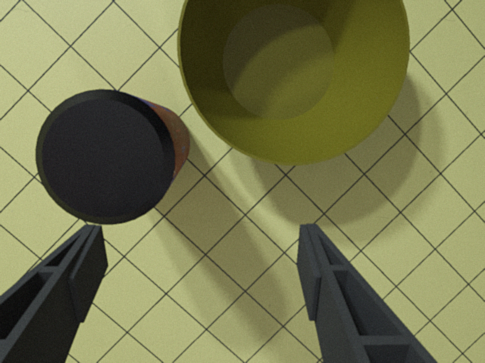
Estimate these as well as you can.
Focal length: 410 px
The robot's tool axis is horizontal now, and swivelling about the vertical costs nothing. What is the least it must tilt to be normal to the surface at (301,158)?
15 degrees

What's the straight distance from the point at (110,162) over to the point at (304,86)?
17 cm

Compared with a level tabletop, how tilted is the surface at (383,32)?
68 degrees

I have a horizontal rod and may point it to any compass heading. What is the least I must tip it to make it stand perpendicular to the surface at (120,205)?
90 degrees

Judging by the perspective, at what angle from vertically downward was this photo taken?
9 degrees

